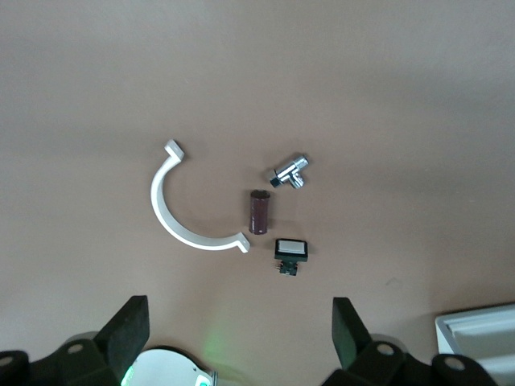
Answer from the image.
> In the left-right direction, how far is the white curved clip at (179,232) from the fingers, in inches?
4.5 inches left to line up with the white curved clip at (179,232).
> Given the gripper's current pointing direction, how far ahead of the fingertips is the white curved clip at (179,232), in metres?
0.320 metres or so.
